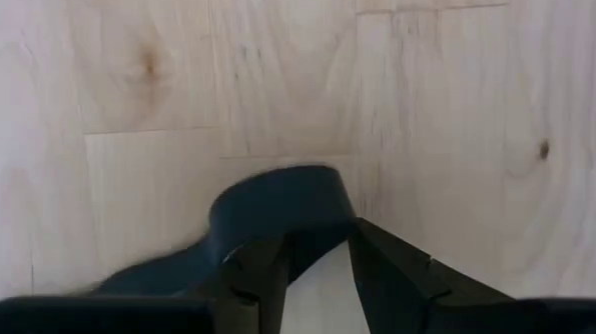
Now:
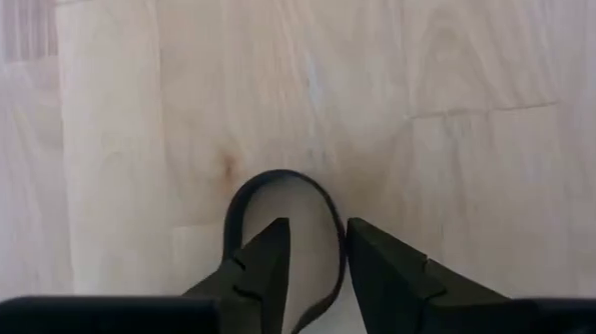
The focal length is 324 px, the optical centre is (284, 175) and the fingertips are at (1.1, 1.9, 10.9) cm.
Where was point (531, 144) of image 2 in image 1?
[477, 49]
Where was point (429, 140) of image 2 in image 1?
[373, 40]
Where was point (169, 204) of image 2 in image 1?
[81, 108]
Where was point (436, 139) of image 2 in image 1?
[381, 39]
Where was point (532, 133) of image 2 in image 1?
[479, 37]
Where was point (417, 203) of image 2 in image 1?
[356, 107]
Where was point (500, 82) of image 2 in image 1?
out of view
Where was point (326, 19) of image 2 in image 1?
out of view
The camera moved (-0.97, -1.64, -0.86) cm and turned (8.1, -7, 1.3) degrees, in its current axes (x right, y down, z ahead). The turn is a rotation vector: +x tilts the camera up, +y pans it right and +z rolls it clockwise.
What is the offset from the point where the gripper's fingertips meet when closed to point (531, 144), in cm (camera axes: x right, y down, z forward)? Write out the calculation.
Match in image 1: (477, 49)
Lens distortion: small
Without the rotation = (477, 49) rotated by (-8.1, 7, -1.3) degrees = (522, 86)
Disparity in y = 86 - 144 = -58 px
Pixels from centre = 86 - 175 = -89 px
Depth = (focal length × move down - pixels from centre × move ahead) / disparity = (324 × (-1.64) - (-89) × (-0.86)) / (-58) = (-531.36 - 76.54) / (-58) = -607.9 / (-58) = 10.5 cm
Right of the camera = (x - centre x) × depth / focal length = (531 - 284) × 10.5 / 324 = 8.0 cm
Down from the camera = (y - centre y) × depth / focal length = (144 - 175) × 10.5 / 324 = -1.0 cm
Offset = (right, down, depth) - fingertips = (8.0, -1.0, 10.5) - (1.1, 1.9, 10.9) = (6.9, -2.9, -0.4) cm
Between the fingers? no
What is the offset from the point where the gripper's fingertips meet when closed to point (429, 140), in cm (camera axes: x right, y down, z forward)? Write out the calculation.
Match in image 1: (373, 40)
Lens distortion: small
Without the rotation = (373, 40) rotated by (-8.1, 7, -1.3) degrees = (409, 84)
Disparity in y = 84 - 140 = -56 px
Pixels from centre = 84 - 175 = -91 px
Depth = (focal length × move down - pixels from centre × move ahead) / disparity = (324 × (-1.64) - (-91) × (-0.86)) / (-56) = (-531.36 - 78.26) / (-56) = -609.62 / (-56) = 10.9 cm
Right of the camera = (x - centre x) × depth / focal length = (429 - 284) × 10.9 / 324 = 4.9 cm
Down from the camera = (y - centre y) × depth / focal length = (140 - 175) × 10.9 / 324 = -1.2 cm
Offset = (right, down, depth) - fingertips = (4.9, -1.2, 10.9) - (1.1, 1.9, 10.9) = (3.8, -3.1, 0.0) cm
Between the fingers? no
